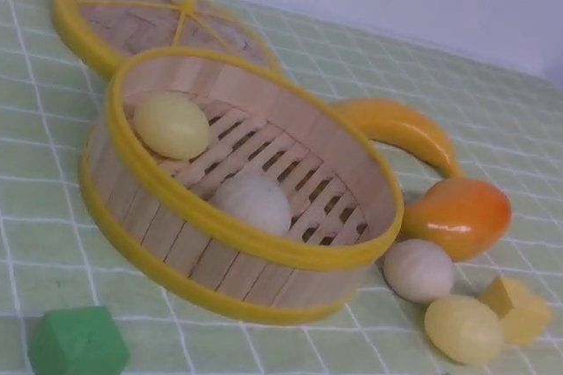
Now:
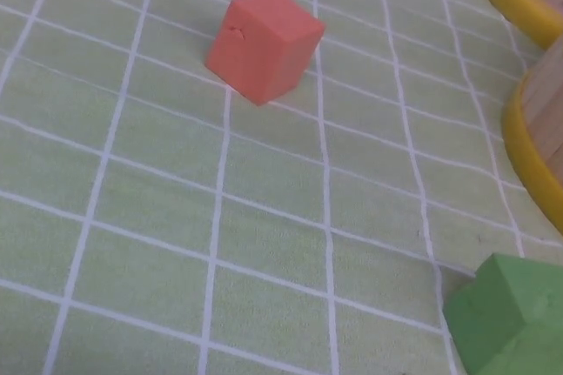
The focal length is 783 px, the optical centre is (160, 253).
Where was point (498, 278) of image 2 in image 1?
[50, 332]
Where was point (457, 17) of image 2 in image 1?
[38, 73]
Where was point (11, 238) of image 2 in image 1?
out of view
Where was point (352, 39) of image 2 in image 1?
out of view
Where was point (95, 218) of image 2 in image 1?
out of view
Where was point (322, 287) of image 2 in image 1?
out of view
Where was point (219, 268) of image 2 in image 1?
out of view
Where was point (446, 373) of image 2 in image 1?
out of view
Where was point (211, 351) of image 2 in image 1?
out of view
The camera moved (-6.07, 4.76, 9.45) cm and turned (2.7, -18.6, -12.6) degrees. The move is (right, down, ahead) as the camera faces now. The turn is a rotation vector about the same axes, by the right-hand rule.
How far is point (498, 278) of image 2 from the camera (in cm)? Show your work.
Same point in image 1: (50, 332)
Lens distortion: small
Without the rotation = (50, 332) rotated by (-2.7, 18.6, 12.6) degrees = (286, 372)
Parallax in x = 286 - 498 = -212 px
Pixels from centre = 286 - 160 = 126 px
Depth = (focal length * move right - pixels from centre * move ahead) / parallax = (783 * (-6.07) - 126 * 9.45) / (-212) = (-4752.81 - 1190.7) / (-212) = -5943.51 / (-212) = 28.0 cm
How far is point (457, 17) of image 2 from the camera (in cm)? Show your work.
Same point in image 1: (38, 73)
Lens distortion: small
Without the rotation = (38, 73) rotated by (-2.7, 18.6, 12.6) degrees = (331, 116)
Parallax in x = 331 - 457 = -126 px
Pixels from centre = 331 - 160 = 171 px
Depth = (focal length * move right - pixels from centre * move ahead) / parallax = (783 * (-6.07) - 171 * 9.45) / (-126) = (-4752.81 - 1615.95) / (-126) = -6368.76 / (-126) = 50.5 cm
